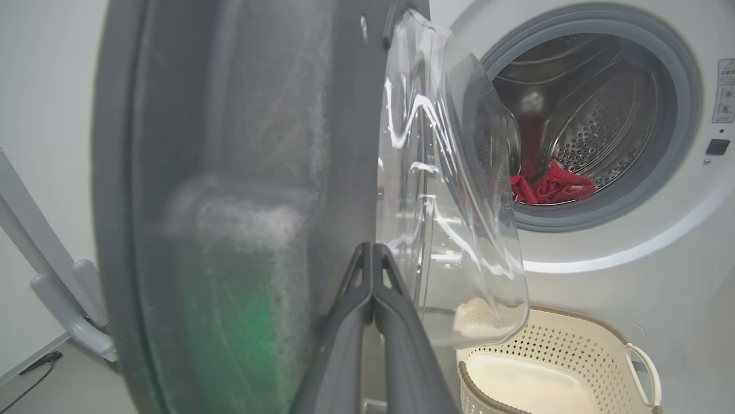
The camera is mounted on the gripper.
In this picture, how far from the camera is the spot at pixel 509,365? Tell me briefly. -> That's 20.5 in.
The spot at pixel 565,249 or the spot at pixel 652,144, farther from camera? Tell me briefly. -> The spot at pixel 565,249 is further.
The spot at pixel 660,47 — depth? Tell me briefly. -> Maybe 12.1 in.
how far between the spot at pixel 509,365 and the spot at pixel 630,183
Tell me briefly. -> ~14.8 in
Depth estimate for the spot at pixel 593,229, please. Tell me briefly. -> It's 17.2 in away.
